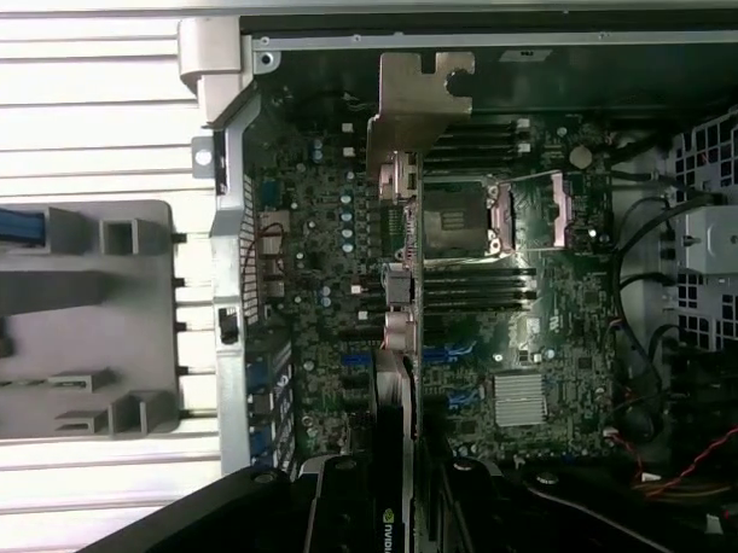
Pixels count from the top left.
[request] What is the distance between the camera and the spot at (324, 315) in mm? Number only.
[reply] 411
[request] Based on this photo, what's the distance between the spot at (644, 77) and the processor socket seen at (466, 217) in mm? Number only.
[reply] 162
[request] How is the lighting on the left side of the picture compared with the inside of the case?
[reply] The left side is very bright, almost washed out, while the inside of the case is much darker.
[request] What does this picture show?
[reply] A gripper holds an NVIDIA-branded card upright over the green motherboard inside an open computer case.
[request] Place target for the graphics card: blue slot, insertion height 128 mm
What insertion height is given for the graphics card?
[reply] 128 mm
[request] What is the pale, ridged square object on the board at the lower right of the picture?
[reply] It is a finned metal heatsink.
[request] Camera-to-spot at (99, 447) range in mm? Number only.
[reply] 429
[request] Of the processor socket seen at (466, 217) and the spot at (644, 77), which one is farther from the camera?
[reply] processor socket seen at (466, 217)
